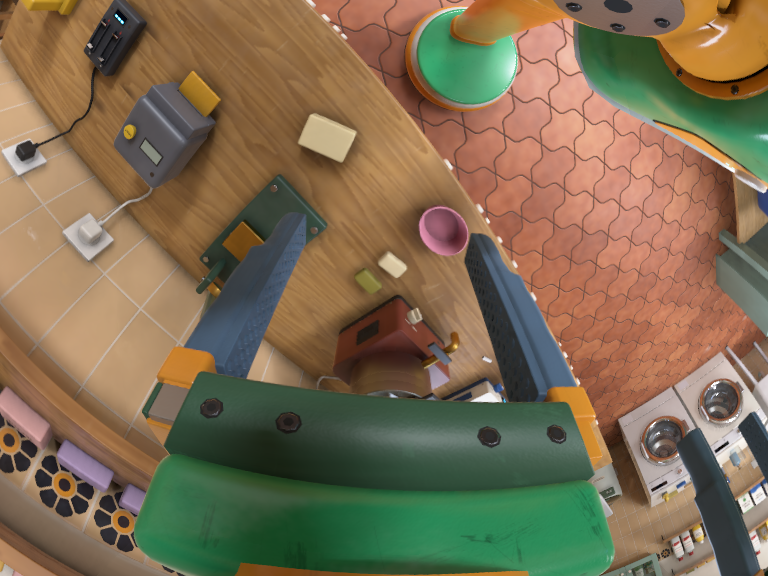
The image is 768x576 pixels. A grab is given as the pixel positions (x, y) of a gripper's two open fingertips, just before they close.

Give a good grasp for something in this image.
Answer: [[357, 286], [378, 272]]

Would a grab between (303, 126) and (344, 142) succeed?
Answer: No

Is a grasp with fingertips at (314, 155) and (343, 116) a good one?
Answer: Yes

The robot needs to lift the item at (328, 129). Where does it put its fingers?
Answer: [[320, 156], [337, 115]]

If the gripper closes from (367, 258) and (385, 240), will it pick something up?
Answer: No

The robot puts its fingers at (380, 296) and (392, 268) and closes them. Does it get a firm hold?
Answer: No

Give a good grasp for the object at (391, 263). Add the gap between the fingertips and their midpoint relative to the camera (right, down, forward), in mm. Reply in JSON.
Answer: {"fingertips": [[383, 273], [402, 254]], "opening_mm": 56, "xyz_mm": [17, -45, 647]}

